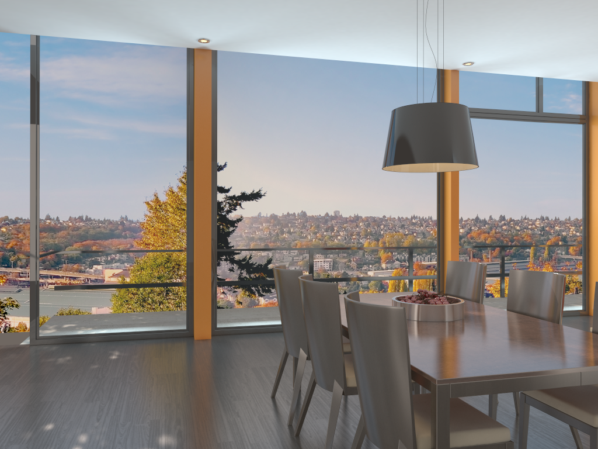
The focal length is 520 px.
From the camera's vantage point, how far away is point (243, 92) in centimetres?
593

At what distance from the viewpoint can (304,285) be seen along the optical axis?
2779 mm

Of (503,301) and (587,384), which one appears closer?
(587,384)

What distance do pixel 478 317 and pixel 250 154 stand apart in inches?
140

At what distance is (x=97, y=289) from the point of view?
553cm

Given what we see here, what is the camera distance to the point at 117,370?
443 centimetres

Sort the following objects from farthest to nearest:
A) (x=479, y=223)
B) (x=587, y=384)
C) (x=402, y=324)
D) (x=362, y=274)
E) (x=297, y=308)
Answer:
(x=479, y=223) → (x=362, y=274) → (x=297, y=308) → (x=587, y=384) → (x=402, y=324)

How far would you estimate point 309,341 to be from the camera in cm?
285

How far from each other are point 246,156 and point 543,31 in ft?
10.9

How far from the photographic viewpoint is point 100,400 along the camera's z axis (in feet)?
12.2

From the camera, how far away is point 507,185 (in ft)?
22.3

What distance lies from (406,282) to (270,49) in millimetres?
3202

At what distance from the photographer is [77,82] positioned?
5.48 meters

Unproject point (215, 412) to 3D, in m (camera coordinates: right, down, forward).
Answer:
(-0.56, 1.29, 3.47)

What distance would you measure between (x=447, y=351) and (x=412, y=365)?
0.30m

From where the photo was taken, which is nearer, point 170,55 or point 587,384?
point 587,384

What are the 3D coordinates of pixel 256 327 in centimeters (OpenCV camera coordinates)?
(-49, 123, 595)

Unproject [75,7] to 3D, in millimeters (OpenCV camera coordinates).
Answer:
(-1957, -1856, 4536)

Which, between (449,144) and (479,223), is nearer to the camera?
(449,144)

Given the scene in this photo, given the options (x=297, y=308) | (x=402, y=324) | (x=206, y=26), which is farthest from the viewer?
(x=206, y=26)

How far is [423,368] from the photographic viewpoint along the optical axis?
201 centimetres

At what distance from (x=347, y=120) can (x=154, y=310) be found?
3.13 m

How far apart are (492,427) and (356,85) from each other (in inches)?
193
